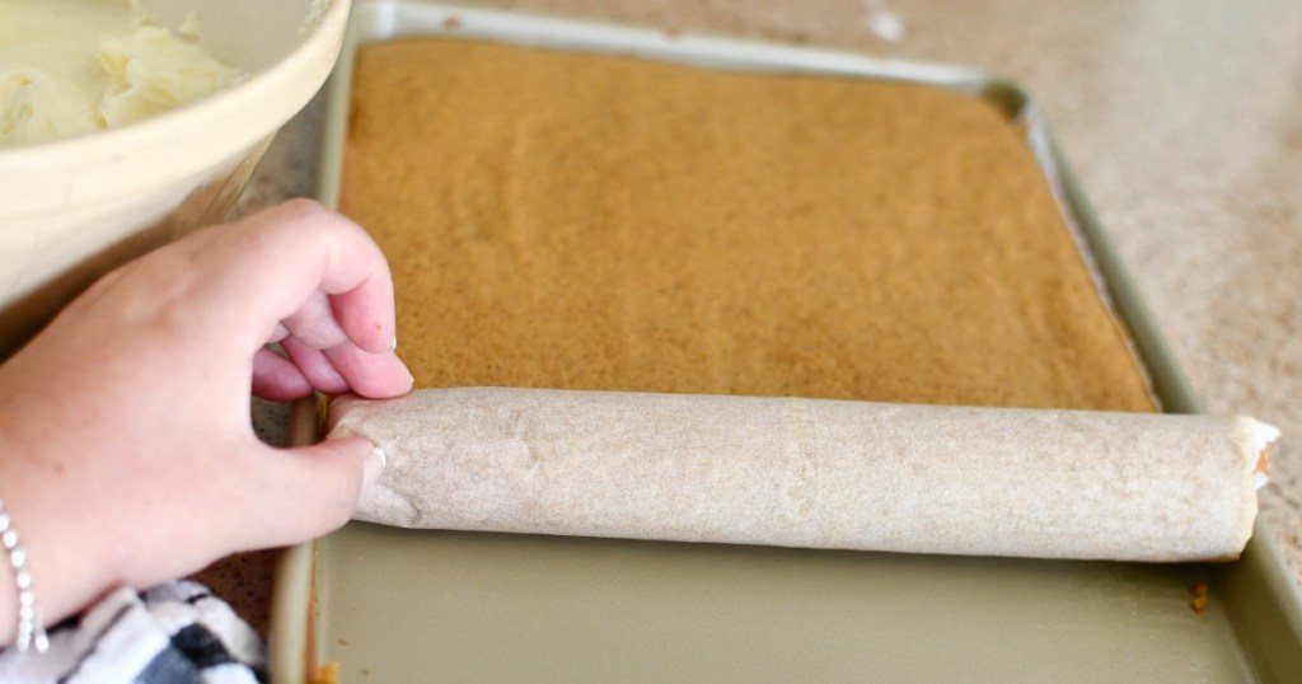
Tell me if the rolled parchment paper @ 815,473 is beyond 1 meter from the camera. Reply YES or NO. NO
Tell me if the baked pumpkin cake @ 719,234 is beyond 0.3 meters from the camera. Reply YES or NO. YES
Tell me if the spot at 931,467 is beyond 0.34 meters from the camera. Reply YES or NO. YES
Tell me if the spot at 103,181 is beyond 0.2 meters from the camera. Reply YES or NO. YES
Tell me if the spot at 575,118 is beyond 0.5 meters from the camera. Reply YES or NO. YES
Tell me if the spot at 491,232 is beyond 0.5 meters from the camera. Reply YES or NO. YES
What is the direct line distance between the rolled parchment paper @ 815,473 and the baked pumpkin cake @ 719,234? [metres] 0.170
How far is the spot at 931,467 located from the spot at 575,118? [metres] 0.264
